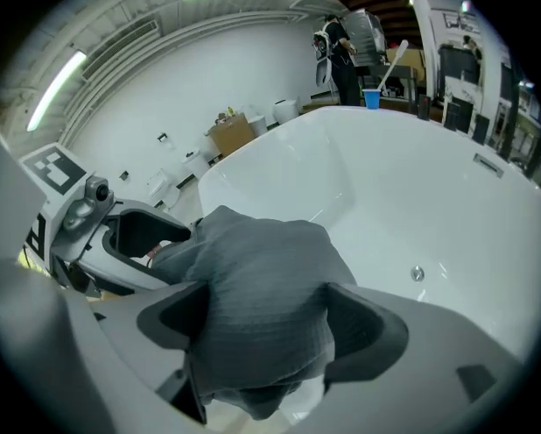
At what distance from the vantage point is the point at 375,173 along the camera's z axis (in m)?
0.465

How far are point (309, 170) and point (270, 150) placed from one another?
0.659 feet

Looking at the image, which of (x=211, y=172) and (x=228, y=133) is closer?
(x=211, y=172)

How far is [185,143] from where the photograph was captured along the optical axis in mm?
2094

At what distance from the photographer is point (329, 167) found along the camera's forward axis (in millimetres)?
593

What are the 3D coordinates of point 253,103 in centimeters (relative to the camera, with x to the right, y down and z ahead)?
(-33.1, -234.8, 226.0)

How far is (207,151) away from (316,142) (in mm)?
2574

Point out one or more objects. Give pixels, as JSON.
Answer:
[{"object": "cloth", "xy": [263, 291]}]

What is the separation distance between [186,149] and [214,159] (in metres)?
0.614

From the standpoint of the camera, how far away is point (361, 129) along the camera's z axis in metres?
0.430

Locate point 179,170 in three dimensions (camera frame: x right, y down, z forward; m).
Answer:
(-1.842, -0.963, 2.302)

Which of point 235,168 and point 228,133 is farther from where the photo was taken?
point 228,133

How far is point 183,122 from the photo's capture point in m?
1.870

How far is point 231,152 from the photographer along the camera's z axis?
196.0 centimetres

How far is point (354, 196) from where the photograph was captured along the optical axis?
0.607m

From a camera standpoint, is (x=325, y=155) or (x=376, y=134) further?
(x=325, y=155)

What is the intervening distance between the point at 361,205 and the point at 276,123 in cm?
301.1

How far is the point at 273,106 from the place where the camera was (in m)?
2.375
